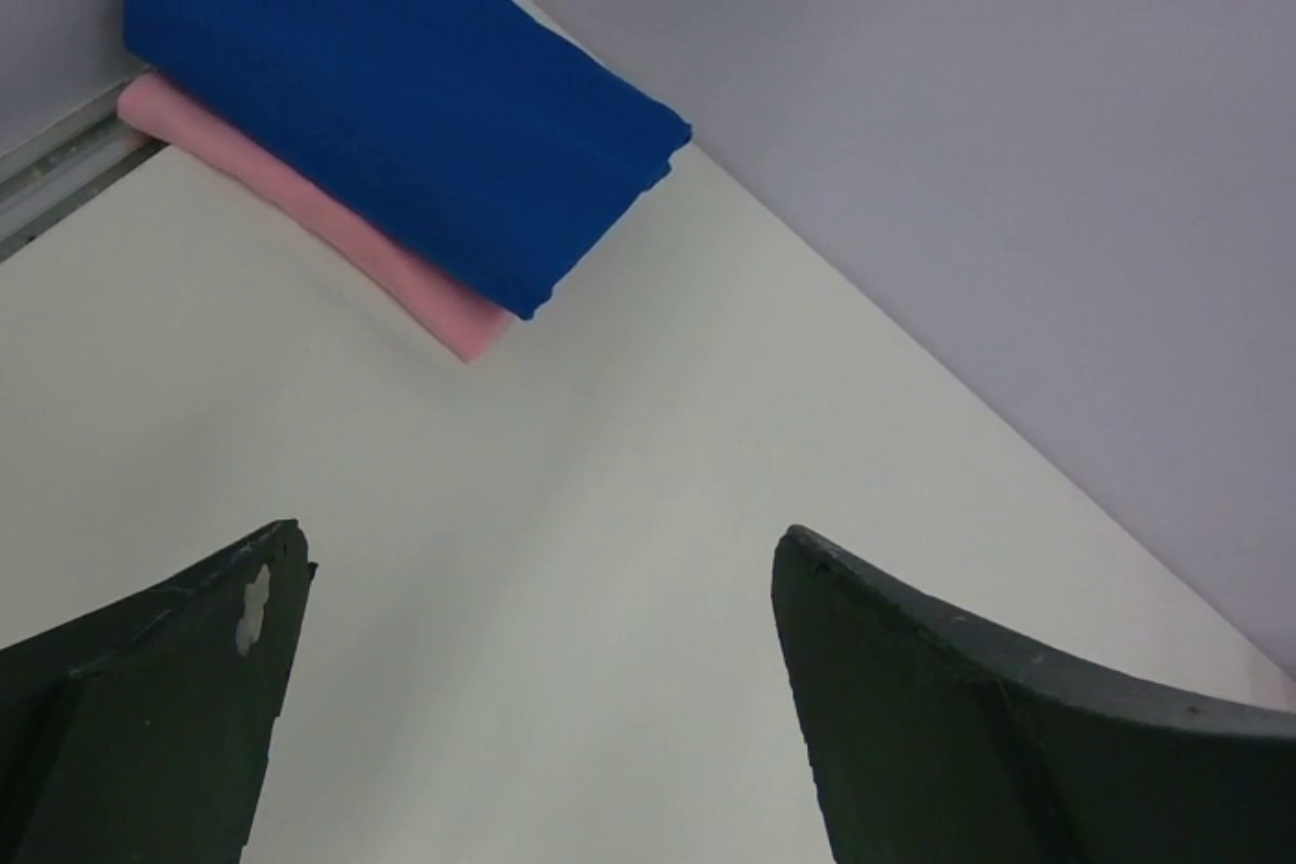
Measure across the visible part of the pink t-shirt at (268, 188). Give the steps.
True span ≈ 21.8 cm
Edge pixels: (125, 90), (490, 340)
Span in pixels = √((490 − 125)² + (340 − 90)²) = 442 px
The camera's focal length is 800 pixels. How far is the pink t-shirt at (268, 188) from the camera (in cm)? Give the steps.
Depth = focal length × true span ÷ span in pixels = 800 × 21.8 ÷ 442 = 39.5 cm
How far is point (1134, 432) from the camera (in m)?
0.617
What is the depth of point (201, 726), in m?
0.104
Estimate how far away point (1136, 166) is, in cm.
49.3
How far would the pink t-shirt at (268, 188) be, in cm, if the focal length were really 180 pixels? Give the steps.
Depth = focal length × true span ÷ span in pixels = 180 × 21.8 ÷ 442 = 8.9 cm
